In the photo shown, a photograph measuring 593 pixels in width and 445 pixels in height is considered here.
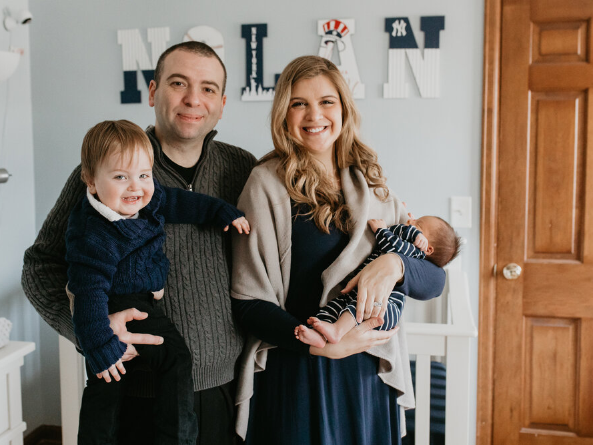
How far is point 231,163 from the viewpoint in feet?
5.15

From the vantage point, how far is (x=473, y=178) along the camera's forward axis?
96.2 inches

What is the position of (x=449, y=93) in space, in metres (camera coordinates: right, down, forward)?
(0.70, -0.59, 2.43)

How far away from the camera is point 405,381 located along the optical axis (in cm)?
149

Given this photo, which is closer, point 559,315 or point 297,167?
point 297,167

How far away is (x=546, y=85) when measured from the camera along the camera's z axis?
2377 millimetres

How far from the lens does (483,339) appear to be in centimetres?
250

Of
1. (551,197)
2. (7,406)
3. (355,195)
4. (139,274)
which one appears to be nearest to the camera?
(139,274)

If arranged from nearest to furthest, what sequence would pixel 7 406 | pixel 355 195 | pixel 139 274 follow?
pixel 139 274
pixel 355 195
pixel 7 406

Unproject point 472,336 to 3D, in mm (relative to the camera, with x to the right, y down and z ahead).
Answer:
(558, 361, 1681)

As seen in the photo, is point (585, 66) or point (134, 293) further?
point (585, 66)

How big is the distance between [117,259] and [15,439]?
1.29m

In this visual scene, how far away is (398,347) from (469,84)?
144 cm

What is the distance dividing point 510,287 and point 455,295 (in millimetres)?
562

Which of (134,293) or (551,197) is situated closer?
(134,293)

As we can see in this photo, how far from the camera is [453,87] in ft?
7.95

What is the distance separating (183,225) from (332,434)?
673 millimetres

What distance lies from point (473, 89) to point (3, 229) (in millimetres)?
2317

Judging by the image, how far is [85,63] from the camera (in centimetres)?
274

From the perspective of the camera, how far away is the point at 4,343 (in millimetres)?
2050

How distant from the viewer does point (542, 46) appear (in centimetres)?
237

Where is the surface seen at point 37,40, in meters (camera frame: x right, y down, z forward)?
(-1.33, -0.94, 2.76)

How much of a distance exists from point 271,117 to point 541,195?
1.56 metres
